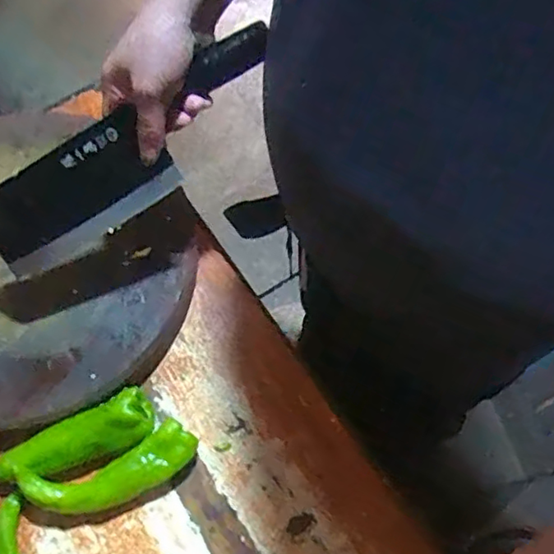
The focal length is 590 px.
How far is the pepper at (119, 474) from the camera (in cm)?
53.3
